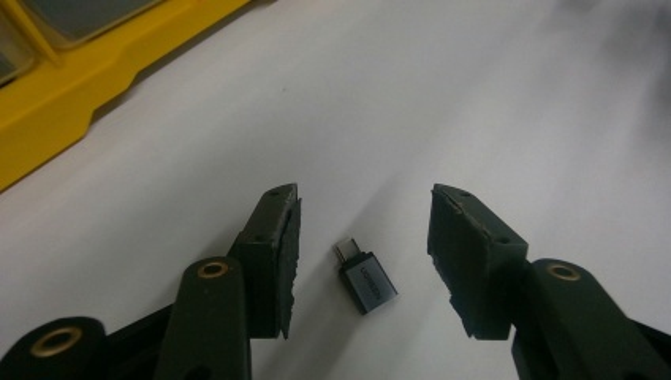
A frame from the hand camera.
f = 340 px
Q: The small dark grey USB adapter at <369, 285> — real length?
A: 3 cm
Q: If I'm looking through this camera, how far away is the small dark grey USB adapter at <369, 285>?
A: 12 cm
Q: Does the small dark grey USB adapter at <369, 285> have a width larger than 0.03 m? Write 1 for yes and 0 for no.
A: 0
